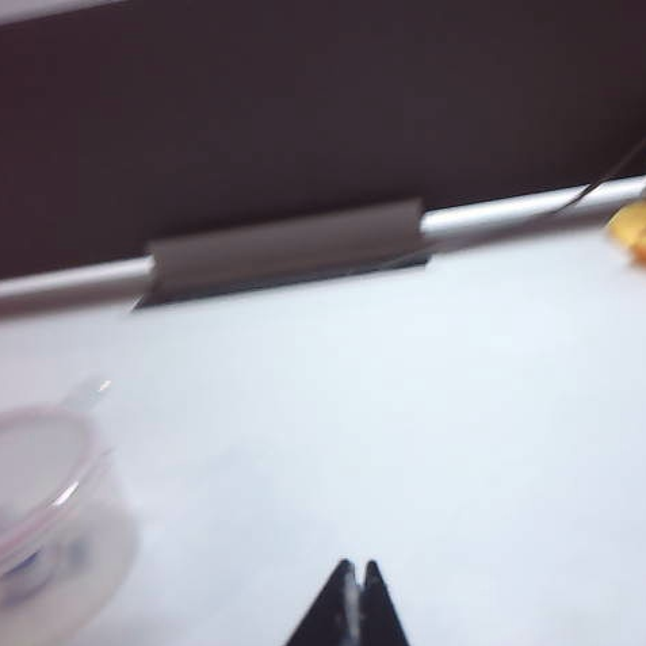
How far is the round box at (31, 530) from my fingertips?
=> 295 mm from the fingertips.
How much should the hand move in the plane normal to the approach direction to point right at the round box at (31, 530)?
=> Move 188 mm left and 173 mm down.
